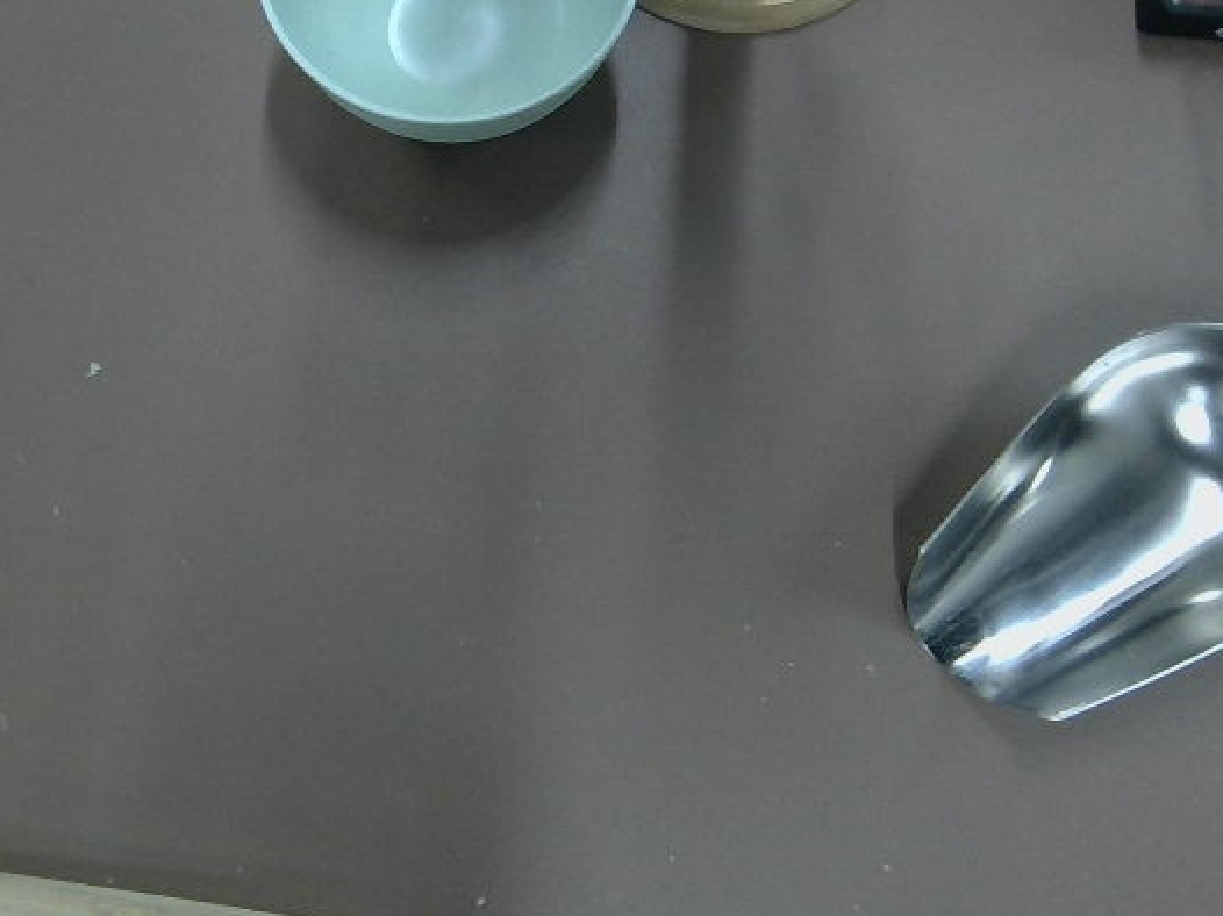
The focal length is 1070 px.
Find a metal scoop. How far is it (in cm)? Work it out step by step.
Location: (1080, 577)
Edge pixels: (1074, 380), (1074, 714)
Size in the image = 714 - 380 = 334 px
Real size ≈ 10.8 cm
Depth = focal length * real size / size in the image = 1070 * 10.8 / 334 = 34.6 cm
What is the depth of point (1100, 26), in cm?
42.2
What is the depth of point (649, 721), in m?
0.365
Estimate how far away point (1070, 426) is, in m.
0.353
